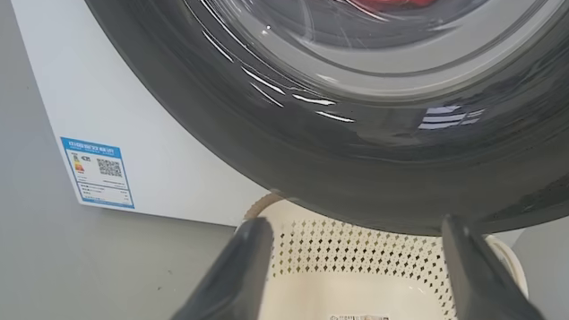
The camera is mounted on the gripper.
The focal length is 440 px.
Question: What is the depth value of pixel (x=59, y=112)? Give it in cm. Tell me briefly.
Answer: In camera coordinates, pixel (x=59, y=112) has a depth of 51.0 cm.

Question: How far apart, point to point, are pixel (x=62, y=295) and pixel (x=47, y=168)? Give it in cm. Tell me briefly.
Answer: Pixel (x=47, y=168) lies at a distance from pixel (x=62, y=295) of about 20.9 cm.

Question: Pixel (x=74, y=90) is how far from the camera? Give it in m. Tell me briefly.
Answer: In this image, the depth of pixel (x=74, y=90) is roughly 0.485 m.

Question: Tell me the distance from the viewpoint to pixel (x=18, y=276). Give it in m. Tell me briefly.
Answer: The distance from the camera to pixel (x=18, y=276) is 0.561 m.

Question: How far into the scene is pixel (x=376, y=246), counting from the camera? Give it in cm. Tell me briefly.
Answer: Pixel (x=376, y=246) sits 55.0 cm from the camera.

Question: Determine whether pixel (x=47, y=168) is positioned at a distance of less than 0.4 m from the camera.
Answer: No.

